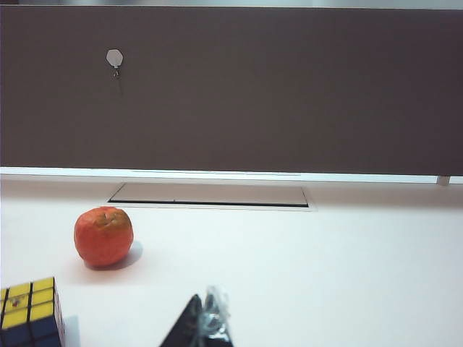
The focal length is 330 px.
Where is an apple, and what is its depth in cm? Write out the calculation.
Pixel: (103, 231)
Opposite edges: (96, 207), (110, 263)
Size in the image = √((110 - 96)² + (263 - 207)²) = 58 px
True size ≈ 7.3 cm
Distance from the camera = focal length · true size / size in the image = 330 · 7.3 / 58 = 41.5 cm
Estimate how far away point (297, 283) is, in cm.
39.8
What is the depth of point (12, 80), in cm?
65.4
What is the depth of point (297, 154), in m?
0.69
